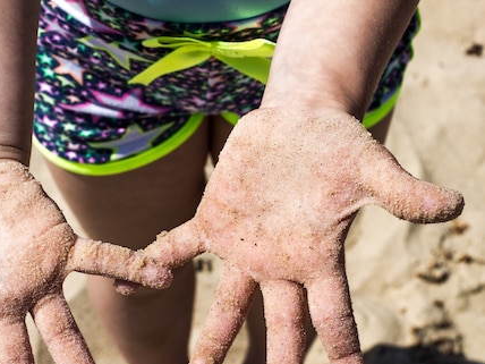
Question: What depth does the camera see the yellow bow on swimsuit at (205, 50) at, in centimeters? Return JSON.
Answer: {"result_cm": 64}

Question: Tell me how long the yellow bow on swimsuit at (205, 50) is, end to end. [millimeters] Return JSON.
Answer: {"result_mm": 85}

